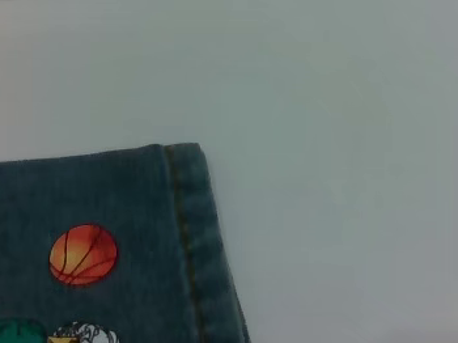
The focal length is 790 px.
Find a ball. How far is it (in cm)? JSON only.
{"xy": [84, 254], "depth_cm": 32.7}
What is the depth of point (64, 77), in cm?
39.4
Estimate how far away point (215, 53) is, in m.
0.41
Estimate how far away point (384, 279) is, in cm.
32.0
